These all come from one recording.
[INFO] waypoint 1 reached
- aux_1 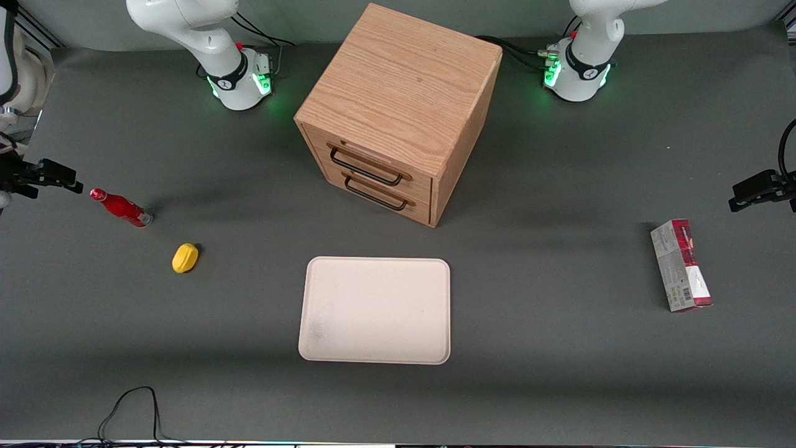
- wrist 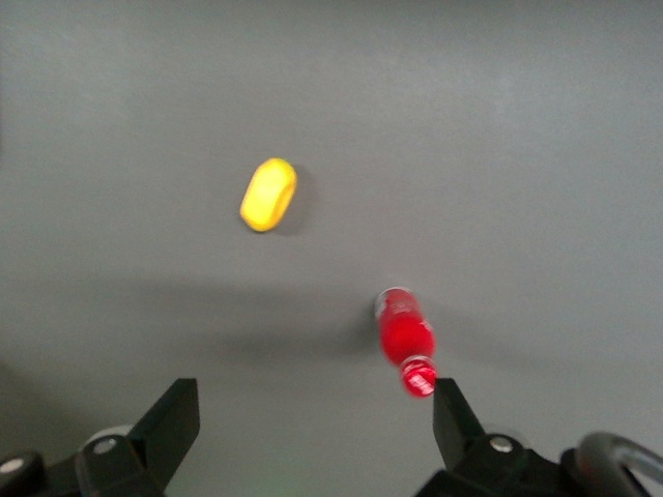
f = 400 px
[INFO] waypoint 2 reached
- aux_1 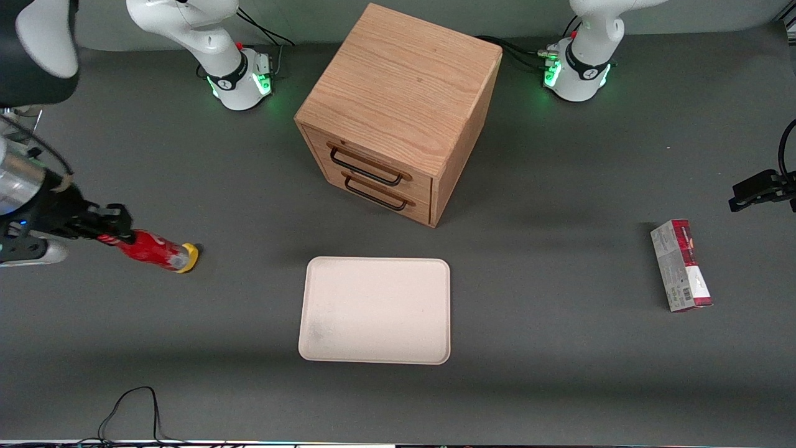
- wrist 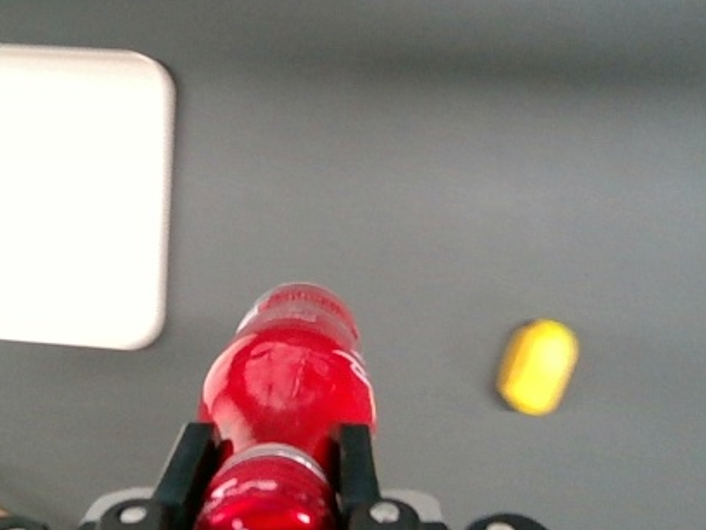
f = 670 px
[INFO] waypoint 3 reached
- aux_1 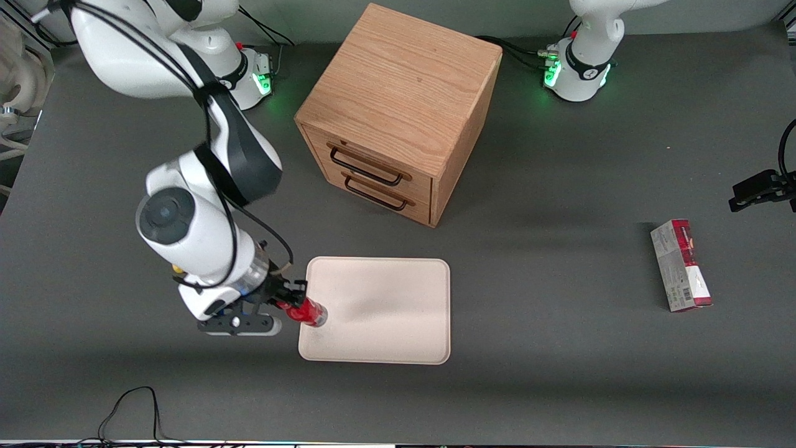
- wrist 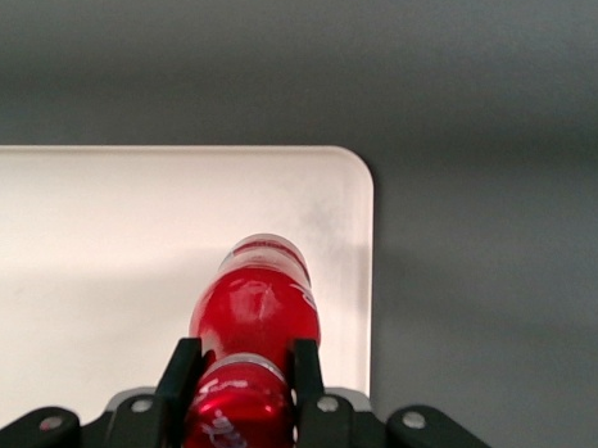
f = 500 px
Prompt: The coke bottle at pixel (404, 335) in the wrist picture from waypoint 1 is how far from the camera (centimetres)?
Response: 35.0 cm

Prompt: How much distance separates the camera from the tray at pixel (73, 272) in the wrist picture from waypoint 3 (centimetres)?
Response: 42.1 cm

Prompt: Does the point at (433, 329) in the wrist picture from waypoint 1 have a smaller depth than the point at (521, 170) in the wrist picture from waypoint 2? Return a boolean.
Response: true

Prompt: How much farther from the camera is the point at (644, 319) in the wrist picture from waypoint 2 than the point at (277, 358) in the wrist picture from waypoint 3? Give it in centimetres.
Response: 48.0 cm

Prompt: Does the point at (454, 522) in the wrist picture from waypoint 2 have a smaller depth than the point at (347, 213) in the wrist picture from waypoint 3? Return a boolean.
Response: false

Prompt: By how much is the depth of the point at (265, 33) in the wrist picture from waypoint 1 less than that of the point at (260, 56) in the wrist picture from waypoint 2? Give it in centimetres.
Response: 14.5 cm

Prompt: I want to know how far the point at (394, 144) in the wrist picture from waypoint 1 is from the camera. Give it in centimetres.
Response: 45.6 cm

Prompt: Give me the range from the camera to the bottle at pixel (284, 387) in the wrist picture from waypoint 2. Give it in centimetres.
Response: 15.3 cm

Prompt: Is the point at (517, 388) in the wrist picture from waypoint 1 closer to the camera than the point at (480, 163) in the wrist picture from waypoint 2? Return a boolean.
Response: true

